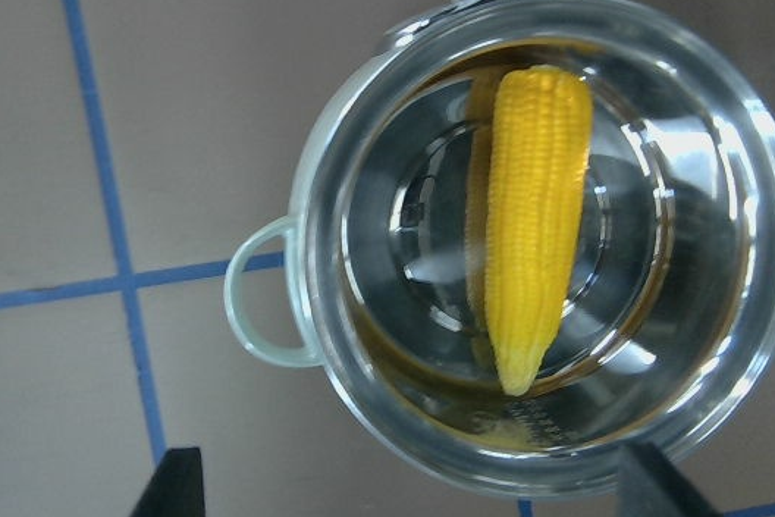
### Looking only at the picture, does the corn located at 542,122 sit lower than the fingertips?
no

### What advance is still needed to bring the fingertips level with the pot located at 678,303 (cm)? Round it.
~22 cm

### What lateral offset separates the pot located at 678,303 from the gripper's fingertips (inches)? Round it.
right: 7 in

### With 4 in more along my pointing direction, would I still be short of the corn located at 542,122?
yes

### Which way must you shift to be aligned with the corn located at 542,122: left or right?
right

